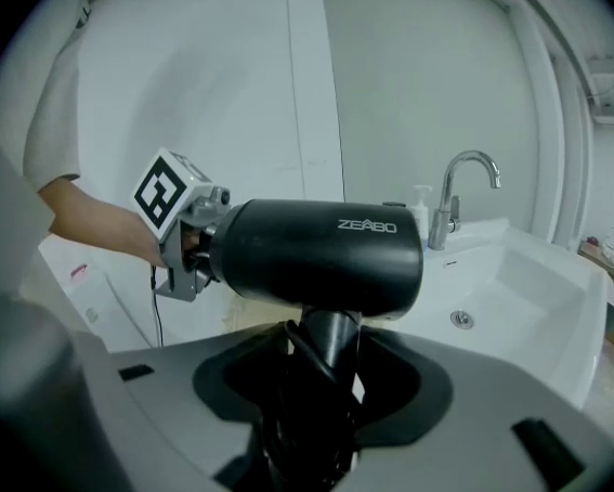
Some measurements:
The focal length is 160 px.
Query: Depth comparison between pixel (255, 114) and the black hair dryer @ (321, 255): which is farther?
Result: pixel (255, 114)
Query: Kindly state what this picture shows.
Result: The picture shows a close view from a gripper camera of a black hair dryer in front of a white washbasin, with a person's arm at the left.
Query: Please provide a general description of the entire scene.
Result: A gripper's grey jaws extend into the foreground, with a dark appliance positioned between them. Behind it, a person's arm reaches in from the left beside a cube bearing a black-and-white marker. A white basin with a chrome faucet stands on the right, against pale walls.
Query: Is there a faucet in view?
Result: Yes, there is.
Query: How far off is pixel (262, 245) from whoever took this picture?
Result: 3.5 in
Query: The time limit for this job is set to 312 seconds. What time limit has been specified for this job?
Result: The specified time limit is 312 seconds.
